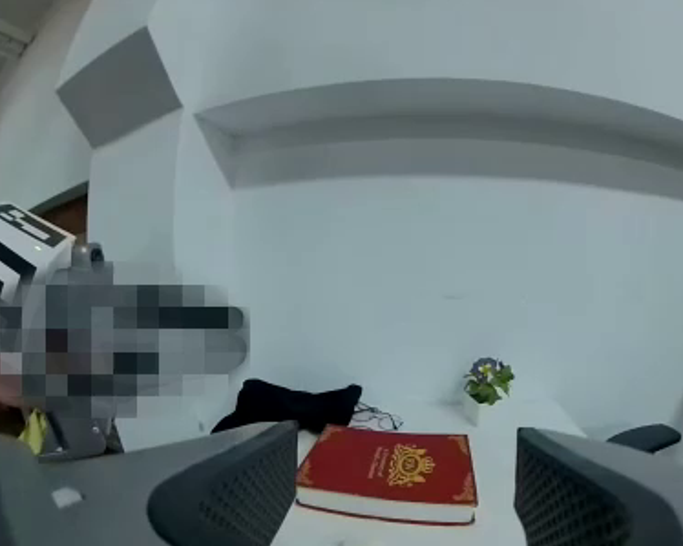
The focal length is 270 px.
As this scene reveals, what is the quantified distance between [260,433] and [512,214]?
63.9 cm

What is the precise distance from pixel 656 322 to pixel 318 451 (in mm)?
882

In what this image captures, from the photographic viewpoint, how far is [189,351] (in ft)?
0.520

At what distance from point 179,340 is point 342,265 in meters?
0.513

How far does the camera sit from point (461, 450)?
37.1cm

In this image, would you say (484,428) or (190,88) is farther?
(190,88)

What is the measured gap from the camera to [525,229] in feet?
1.744

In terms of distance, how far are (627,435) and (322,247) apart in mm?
863

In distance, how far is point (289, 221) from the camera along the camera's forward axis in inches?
27.13

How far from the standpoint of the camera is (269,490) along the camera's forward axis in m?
0.074

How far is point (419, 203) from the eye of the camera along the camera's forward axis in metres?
0.598

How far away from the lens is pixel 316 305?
2.239ft

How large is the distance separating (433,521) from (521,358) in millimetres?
434

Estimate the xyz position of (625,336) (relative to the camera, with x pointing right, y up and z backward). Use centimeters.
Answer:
(71.1, -15.3, -45.6)

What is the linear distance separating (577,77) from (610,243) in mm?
392

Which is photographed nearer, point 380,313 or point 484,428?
point 484,428

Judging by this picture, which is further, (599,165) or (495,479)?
(599,165)

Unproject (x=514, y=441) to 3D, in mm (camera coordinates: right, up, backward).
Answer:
(329, -335, -415)

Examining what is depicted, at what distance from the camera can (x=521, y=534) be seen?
221 millimetres

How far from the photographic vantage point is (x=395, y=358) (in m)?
0.635

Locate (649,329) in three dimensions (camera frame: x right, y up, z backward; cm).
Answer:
(79.0, -13.4, -43.1)
